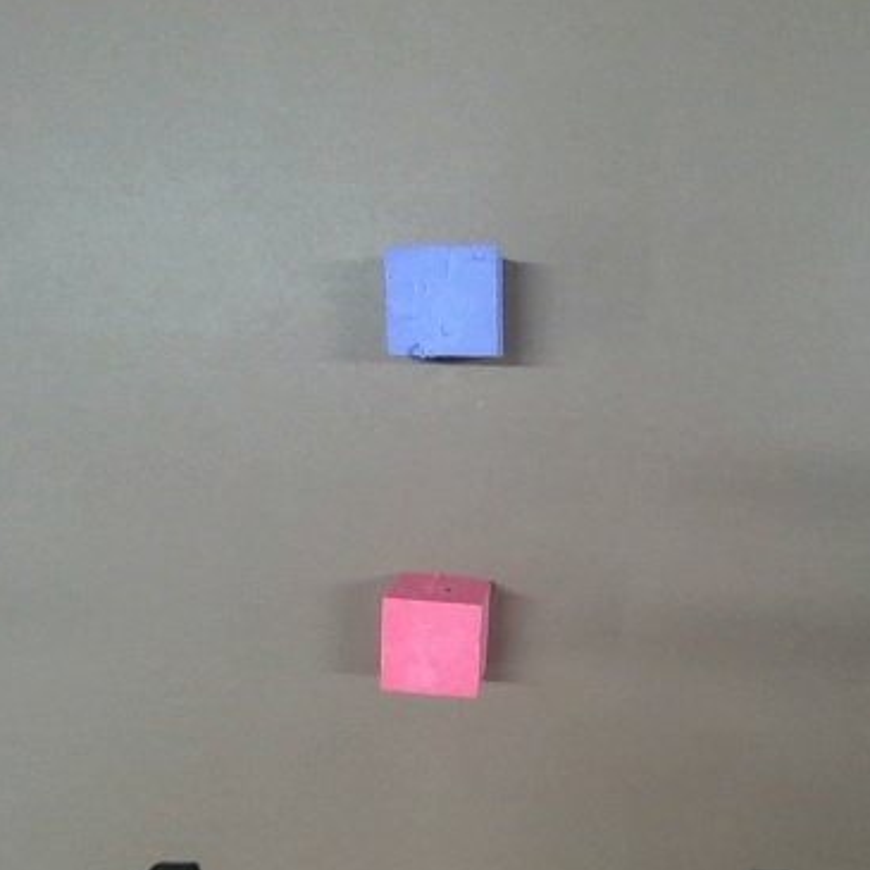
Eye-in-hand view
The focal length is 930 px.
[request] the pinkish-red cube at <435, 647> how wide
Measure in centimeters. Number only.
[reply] 6.3
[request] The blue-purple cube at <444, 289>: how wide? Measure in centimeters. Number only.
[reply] 6.3
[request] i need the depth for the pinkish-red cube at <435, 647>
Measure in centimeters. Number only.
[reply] 55.6
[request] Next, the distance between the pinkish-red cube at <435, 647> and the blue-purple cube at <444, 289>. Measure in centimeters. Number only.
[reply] 20.6
